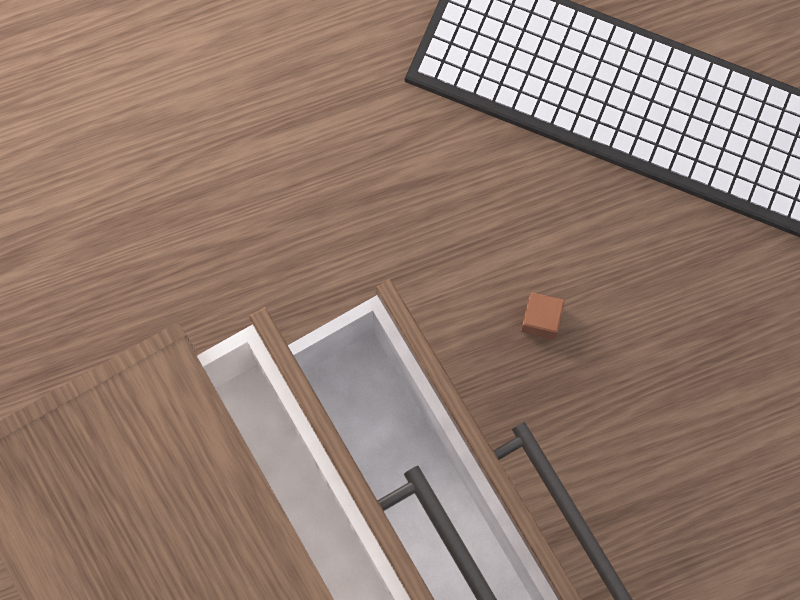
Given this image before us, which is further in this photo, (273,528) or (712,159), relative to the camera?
(712,159)

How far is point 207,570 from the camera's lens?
92.9cm

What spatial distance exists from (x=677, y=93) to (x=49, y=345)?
61.1 centimetres

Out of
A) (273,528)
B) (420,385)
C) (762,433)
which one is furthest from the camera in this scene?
(762,433)

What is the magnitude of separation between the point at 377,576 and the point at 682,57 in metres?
0.643

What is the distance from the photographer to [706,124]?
1435 millimetres

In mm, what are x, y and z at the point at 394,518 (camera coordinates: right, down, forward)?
(-4, 158, 1144)

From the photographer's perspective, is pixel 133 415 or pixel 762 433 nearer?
pixel 133 415

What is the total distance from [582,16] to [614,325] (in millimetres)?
290

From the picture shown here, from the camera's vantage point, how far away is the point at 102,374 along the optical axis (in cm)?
95.6

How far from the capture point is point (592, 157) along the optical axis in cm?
144.5

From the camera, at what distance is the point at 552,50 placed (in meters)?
1.451

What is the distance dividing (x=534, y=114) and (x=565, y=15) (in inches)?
3.95

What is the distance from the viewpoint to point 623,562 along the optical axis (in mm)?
1360

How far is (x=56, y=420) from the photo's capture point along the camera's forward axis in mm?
950

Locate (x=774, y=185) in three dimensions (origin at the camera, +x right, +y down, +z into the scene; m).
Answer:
(0.337, -0.103, 1.421)

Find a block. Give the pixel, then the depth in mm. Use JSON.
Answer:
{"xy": [542, 315], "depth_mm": 1379}

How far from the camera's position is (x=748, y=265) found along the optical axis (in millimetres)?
1422
